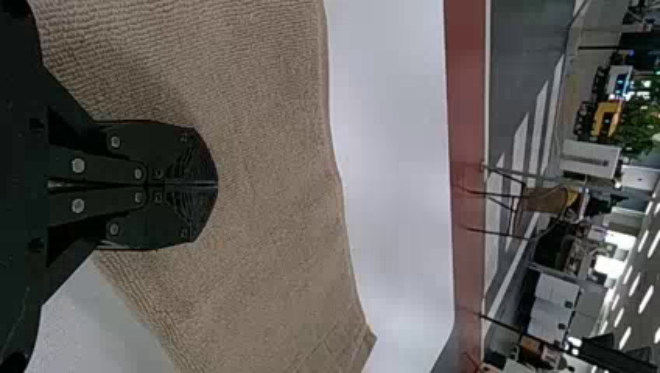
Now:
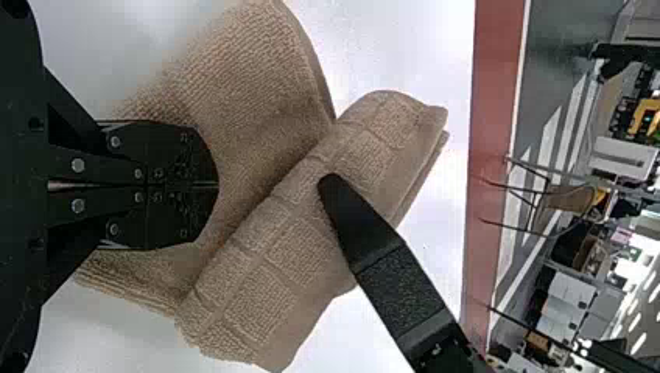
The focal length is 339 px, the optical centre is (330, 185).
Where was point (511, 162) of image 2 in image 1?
[487, 169]
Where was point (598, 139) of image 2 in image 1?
[565, 142]
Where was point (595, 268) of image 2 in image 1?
[576, 266]
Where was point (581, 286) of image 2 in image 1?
[565, 286]
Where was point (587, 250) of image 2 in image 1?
[567, 250]
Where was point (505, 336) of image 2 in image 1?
[498, 343]
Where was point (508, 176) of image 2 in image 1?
[486, 183]
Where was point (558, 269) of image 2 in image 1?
[541, 271]
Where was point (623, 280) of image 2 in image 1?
[603, 276]
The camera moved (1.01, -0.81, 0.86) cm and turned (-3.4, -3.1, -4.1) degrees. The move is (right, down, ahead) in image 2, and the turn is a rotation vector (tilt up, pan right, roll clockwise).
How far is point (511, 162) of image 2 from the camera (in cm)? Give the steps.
In image 1: (487, 169)
Lens distortion: small
Corrected for the turn = (487, 169) rotated by (3.4, 3.1, 4.1) degrees = (512, 160)
Parallax in y = 160 - 162 = -2 px, too small to triangulate
Estimated depth: about 332.2 cm
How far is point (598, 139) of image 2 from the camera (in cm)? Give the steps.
In image 1: (565, 142)
Lens distortion: small
Corrected for the turn = (565, 142) rotated by (3.4, 3.1, 4.1) degrees = (599, 138)
Parallax in x = 599 - 598 = 1 px, too small to triangulate
Estimated depth: about 634.3 cm
